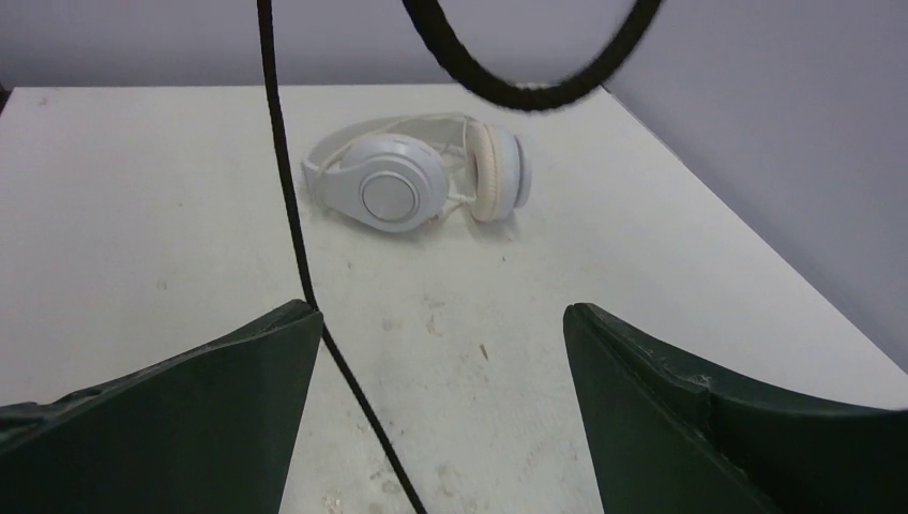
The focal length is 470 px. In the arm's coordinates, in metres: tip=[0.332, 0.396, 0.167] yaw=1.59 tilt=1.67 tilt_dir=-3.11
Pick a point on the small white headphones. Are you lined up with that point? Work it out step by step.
Small white headphones: at (386, 186)
Spot straight below the gripper: (393, 490)
Error right in the picture ~ -0.028 m
Error up in the picture ~ 0.202 m
Picture right, in the arm's axes = (cos(yaw), sin(yaw)) = (cos(1.59), sin(1.59)) = (-0.019, 1.000)
Picture up, in the arm's axes = (-sin(yaw), cos(yaw)) = (-1.000, -0.019)
Move = error right * picture right + error up * picture up = -0.028 * (-0.019, 1.000) + 0.202 * (-1.000, -0.019) = (-0.201, -0.032) m
Target = tip + move = (0.332, 0.396) + (-0.201, -0.032) = (0.131, 0.364) m
Length of the move = sqrt((-0.201)**2 + (-0.032)**2) = 0.204 m
Lined up (within 0.02 m)? 0.204 >= 0.02, so no
